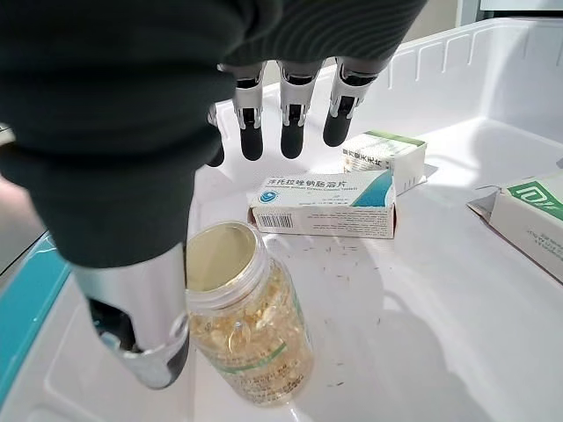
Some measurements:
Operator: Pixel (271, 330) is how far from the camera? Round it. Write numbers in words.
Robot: Thirteen centimetres.
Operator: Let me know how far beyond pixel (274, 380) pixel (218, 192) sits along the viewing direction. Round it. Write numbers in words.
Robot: Nineteen centimetres.
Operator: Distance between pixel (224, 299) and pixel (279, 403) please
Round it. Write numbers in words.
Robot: Eight centimetres.
